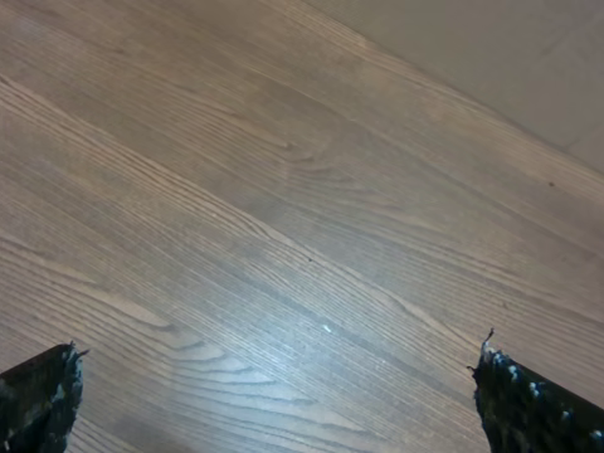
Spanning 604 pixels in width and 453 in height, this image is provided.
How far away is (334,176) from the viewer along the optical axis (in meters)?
0.567

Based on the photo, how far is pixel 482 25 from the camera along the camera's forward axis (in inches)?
23.08

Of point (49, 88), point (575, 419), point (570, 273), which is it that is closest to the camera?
point (575, 419)

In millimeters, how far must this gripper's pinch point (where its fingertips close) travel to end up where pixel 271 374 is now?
391

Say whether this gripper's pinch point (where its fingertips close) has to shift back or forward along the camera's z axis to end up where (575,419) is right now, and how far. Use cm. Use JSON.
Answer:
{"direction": "back", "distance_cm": 2.7}

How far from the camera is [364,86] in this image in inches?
25.01

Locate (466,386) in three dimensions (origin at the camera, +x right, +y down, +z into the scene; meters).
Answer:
(0.204, 0.200, 0.514)

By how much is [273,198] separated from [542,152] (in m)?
0.465

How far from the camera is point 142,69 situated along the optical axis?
549mm

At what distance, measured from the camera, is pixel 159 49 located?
566mm

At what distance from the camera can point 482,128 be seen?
66.7 cm

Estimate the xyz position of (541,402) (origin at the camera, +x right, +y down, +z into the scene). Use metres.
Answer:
(0.044, 0.032, 0.076)

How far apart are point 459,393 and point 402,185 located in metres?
0.281

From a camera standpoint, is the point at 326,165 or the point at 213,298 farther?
the point at 326,165

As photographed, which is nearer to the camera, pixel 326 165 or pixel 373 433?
pixel 373 433

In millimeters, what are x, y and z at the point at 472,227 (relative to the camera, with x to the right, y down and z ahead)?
(245, 1, 598)

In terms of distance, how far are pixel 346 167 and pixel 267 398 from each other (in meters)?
0.317

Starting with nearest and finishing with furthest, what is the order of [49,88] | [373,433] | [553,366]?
[373,433] < [49,88] < [553,366]

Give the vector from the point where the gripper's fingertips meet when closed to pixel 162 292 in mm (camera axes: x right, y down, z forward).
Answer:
(-154, 42, 366)

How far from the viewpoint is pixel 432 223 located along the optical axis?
58.2cm

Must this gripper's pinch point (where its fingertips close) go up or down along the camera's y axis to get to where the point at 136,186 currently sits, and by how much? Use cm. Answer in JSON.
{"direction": "up", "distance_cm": 8.2}

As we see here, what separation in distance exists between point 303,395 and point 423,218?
29.0 cm

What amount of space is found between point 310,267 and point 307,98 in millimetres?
254

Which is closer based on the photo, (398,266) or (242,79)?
(398,266)

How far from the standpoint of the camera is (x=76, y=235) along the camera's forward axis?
0.457 metres

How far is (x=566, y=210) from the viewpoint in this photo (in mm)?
654

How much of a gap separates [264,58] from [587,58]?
1.460 feet
